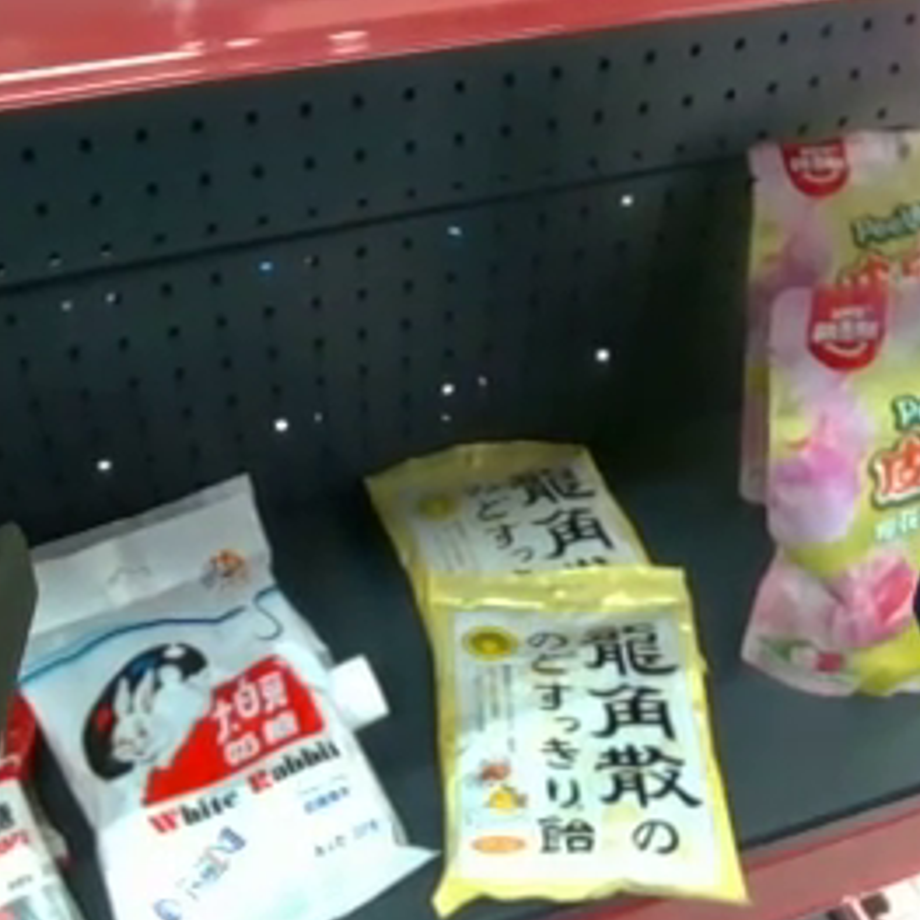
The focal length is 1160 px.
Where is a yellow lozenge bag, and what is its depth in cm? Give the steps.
Position in the image: (589, 816)
Opposite edges: (441, 745), (710, 732)
Span in pixels = sqrt((710 - 441)^2 + (745 - 732)^2) = 269 px
Actual span: about 12.3 cm
Distance from the camera = focal length * actual span / span in pixels = 1160 * 12.3 / 269 = 53.0 cm
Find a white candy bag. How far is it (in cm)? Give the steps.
Position in the image: (215, 767)
Opposite edges: (79, 798), (330, 676)
Span in pixels = sqrt((330 - 79)^2 + (798 - 676)^2) = 279 px
Actual span: about 12.2 cm
Distance from the camera = focal length * actual span / span in pixels = 1160 * 12.2 / 279 = 50.7 cm
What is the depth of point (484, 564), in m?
0.60
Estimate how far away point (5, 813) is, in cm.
46.5
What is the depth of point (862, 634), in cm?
54.3
